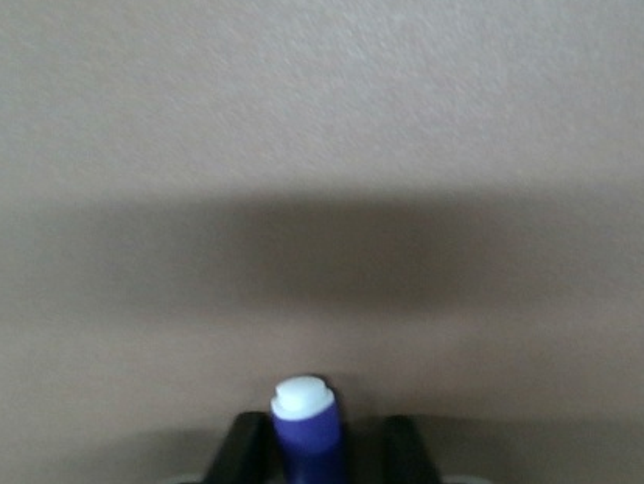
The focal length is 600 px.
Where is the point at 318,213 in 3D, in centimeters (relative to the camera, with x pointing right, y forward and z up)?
(-0.1, 13.8, 0.6)

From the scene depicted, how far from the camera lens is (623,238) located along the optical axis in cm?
13.1

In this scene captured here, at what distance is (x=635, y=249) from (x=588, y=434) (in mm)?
46

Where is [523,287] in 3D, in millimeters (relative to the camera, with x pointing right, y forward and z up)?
(46, 136, -10)

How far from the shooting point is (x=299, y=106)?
0.134m

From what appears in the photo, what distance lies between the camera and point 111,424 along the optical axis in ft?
0.509

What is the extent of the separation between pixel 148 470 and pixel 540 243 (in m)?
0.112

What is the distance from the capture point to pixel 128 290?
0.147 m

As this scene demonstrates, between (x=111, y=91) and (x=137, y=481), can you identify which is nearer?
(x=111, y=91)

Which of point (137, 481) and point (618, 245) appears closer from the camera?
point (618, 245)

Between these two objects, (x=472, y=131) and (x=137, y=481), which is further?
(x=137, y=481)

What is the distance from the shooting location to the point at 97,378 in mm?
153

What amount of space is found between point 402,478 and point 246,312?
5.1cm

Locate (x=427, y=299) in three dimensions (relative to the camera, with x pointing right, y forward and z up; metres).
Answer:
(0.025, 0.140, -0.013)

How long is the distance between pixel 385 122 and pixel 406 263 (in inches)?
1.29

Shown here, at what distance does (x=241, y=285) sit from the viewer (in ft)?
0.472

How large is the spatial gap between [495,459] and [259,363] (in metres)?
0.062

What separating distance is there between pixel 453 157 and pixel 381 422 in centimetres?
6.6

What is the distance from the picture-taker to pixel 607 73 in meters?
0.125

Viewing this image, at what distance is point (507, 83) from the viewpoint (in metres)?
0.127

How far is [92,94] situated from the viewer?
0.454 feet
